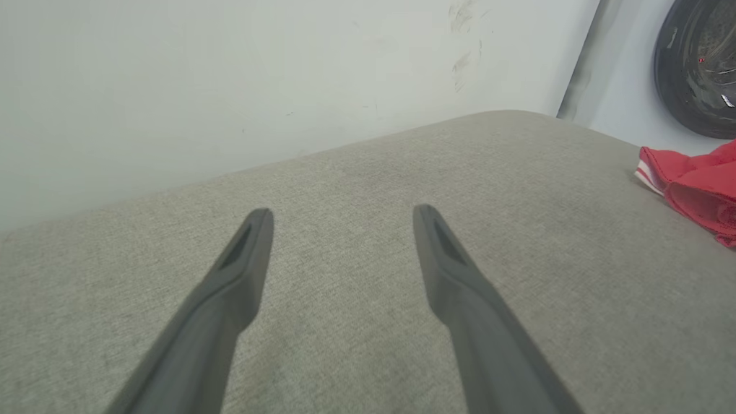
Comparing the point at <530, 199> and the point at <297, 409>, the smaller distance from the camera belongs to the point at <297, 409>.
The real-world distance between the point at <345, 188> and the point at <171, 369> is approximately 23 cm.
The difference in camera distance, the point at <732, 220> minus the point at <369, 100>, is -32 cm.
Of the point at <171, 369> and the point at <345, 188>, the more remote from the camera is the point at <345, 188>.
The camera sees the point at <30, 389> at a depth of 14 cm.
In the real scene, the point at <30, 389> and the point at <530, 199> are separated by 32 cm, point to point.
